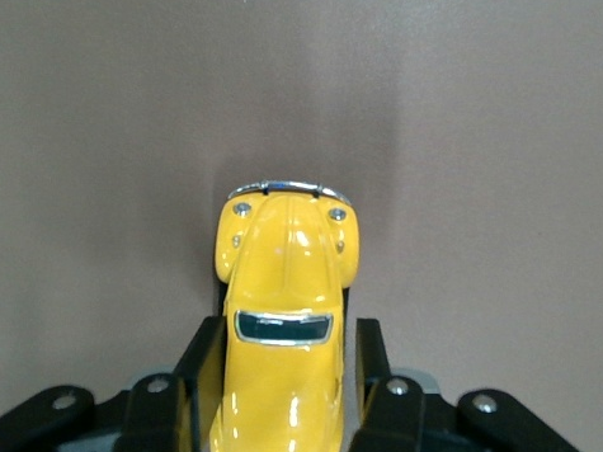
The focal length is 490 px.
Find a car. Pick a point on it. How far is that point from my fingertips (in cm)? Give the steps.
Where the fingertips would meet: pixel (295, 345), depth ~ 16.4 cm
Car: pixel (287, 241), depth ~ 14.7 cm
Forward = object depth - fingertip depth = 14.7 - 16.4 = -1.7 cm
Right of the fingertips ~ -0.1 cm
Down from the fingertips ~ -3.7 cm
Distance = sqrt(forward**2 + right**2 + down**2) = sqrt((-1.7)**2 + (-0.1)**2 + (-3.7)**2) = 4.1 cm
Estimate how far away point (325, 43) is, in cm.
17.3
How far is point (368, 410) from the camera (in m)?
0.11
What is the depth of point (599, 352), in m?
0.19
